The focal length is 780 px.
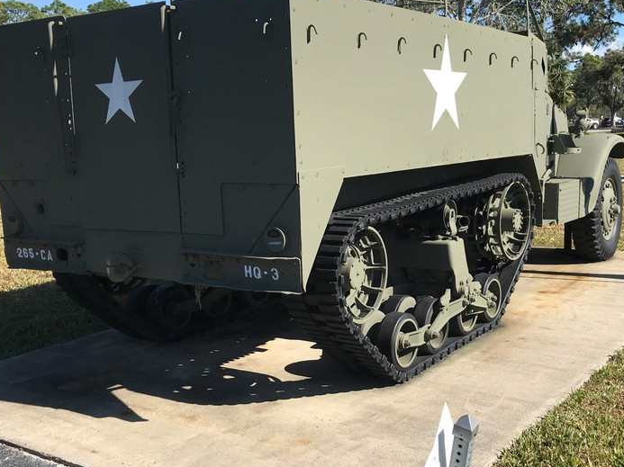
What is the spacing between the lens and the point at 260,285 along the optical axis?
4.13m

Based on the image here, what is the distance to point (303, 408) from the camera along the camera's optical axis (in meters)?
4.69

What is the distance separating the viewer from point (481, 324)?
5.99m

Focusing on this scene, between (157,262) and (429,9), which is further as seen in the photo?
(429,9)

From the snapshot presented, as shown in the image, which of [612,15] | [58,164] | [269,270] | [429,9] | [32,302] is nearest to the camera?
[269,270]

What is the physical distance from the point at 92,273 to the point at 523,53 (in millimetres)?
3888

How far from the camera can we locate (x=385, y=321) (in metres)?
4.88

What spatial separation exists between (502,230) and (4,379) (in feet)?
12.5

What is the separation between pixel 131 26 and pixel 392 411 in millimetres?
2647

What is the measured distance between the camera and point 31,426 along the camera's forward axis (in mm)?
4643

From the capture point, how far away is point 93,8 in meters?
59.8

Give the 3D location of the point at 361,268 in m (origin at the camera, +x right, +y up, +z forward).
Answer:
(0.30, -0.21, 4.62)

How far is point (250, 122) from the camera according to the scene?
407 centimetres

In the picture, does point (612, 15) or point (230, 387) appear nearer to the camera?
point (230, 387)

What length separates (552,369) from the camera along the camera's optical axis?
5106 millimetres

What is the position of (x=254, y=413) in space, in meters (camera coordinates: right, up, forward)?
(-0.34, -1.07, 4.68)

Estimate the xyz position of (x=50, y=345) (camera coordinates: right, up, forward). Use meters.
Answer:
(-2.03, -0.88, 6.29)

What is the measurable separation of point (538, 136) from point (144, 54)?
12.7 ft

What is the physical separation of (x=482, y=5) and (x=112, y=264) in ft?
50.0

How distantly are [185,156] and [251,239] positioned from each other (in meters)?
0.62

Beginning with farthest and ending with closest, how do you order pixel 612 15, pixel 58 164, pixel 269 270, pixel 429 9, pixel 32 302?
pixel 612 15
pixel 429 9
pixel 32 302
pixel 58 164
pixel 269 270

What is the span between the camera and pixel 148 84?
4.41m

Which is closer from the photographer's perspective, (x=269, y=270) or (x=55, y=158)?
(x=269, y=270)
